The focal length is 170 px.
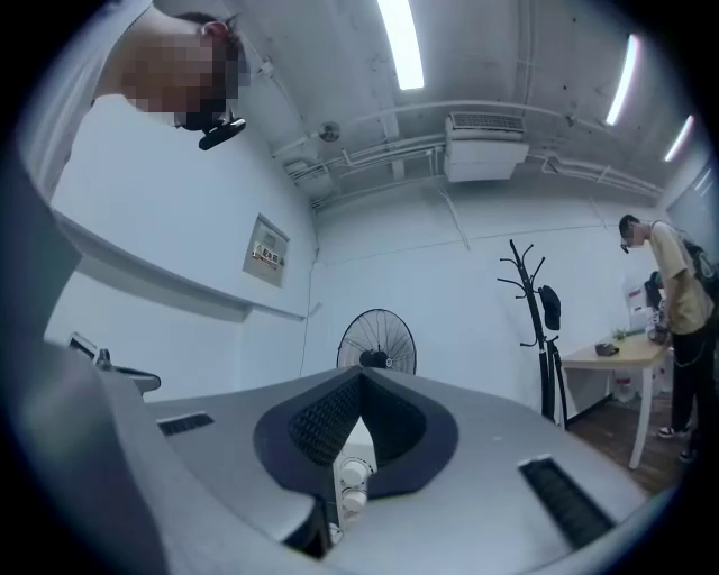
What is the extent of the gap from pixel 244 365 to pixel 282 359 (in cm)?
38.7

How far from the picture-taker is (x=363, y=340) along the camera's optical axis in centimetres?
122.8

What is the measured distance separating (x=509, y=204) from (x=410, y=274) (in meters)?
1.542

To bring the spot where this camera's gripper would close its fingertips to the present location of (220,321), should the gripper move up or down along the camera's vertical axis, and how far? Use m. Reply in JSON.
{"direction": "down", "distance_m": 0.227}

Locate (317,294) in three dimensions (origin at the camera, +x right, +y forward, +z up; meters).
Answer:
(-0.487, 1.889, -0.136)

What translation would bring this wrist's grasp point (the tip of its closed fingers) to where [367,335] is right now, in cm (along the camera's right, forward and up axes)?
(6.4, 112.3, -33.8)

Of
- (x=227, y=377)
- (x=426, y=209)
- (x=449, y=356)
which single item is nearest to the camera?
(x=227, y=377)

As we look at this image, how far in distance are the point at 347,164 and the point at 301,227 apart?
927 mm

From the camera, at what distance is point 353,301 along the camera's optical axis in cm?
176.9

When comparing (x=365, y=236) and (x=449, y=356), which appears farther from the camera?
(x=365, y=236)

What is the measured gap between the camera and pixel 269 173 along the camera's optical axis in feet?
4.696

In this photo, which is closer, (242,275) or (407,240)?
(242,275)

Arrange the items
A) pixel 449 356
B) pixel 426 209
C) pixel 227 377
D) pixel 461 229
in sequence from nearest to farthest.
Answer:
pixel 227 377 → pixel 449 356 → pixel 461 229 → pixel 426 209

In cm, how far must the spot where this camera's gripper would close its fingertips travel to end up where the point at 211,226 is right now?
128.8

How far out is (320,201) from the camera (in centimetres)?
220.6

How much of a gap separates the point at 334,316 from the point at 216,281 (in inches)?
45.46

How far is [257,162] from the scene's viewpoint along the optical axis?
127.4 centimetres

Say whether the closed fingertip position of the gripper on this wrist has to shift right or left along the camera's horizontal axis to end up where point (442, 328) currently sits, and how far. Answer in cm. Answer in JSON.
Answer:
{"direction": "right", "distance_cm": 74.5}

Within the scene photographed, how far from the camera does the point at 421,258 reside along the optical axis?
169.3cm

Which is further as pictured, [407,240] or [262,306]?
[407,240]

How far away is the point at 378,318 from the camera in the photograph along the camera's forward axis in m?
1.235

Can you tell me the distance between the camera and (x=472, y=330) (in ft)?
4.354

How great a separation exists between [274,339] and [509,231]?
260.8cm

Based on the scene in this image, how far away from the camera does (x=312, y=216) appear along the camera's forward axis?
2.254 m

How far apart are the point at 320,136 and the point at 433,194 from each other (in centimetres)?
144.0

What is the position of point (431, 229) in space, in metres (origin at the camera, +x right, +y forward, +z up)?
(0.797, 1.760, 0.592)

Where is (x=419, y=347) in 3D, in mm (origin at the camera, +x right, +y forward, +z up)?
(533, 1423, -583)
